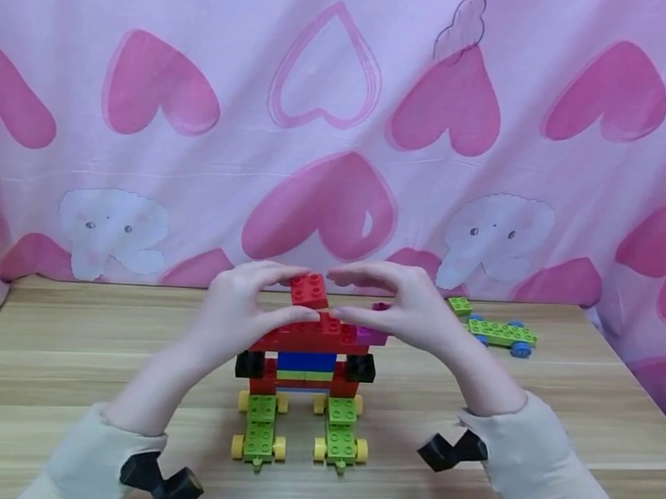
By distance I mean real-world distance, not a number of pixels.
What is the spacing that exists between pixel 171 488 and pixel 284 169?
44.4 centimetres

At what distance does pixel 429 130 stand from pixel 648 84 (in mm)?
281

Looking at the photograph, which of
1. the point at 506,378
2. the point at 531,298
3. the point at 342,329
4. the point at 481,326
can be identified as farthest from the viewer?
the point at 531,298

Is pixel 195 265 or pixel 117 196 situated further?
pixel 195 265

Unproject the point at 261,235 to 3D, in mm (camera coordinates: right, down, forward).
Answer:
(-115, -25, 659)

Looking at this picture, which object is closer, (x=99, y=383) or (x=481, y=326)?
(x=99, y=383)

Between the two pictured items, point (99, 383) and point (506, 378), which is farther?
point (99, 383)

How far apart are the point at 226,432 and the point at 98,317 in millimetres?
261

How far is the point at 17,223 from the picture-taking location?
0.611m

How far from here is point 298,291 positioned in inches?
14.74

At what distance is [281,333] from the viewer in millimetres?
422

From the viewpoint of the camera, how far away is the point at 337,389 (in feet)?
1.627

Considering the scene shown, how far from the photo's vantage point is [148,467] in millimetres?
308

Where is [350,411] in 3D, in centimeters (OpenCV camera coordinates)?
(1.9, 21.0, 48.6)

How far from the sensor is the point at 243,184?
0.611m

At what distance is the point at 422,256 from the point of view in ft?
2.319

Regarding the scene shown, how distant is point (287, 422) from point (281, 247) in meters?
0.293

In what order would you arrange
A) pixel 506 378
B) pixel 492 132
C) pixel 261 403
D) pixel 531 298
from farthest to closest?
1. pixel 531 298
2. pixel 492 132
3. pixel 261 403
4. pixel 506 378

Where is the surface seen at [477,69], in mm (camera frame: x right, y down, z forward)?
(185, -257, 548)

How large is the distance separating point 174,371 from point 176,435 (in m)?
0.231

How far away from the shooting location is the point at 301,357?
446 millimetres

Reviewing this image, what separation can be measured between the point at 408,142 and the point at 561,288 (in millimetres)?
427

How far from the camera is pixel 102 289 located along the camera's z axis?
27.72 inches
